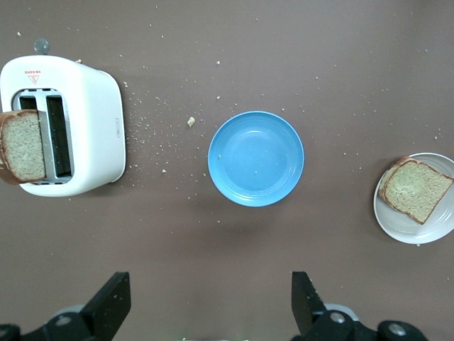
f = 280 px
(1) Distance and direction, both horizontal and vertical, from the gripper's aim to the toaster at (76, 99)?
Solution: I'd say 0.227 m to the left and 0.154 m up.
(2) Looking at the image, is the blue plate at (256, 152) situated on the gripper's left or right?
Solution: Right, that's it.
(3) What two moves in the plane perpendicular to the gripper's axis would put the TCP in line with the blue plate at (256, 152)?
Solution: To line the gripper up with the blue plate at (256, 152) in its own frame, it should move 0.067 m to the right and 0.070 m up.
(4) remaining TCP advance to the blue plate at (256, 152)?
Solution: 0.425 m ahead.
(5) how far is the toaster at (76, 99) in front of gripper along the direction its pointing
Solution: Roughly 0.272 m ahead of the tips.
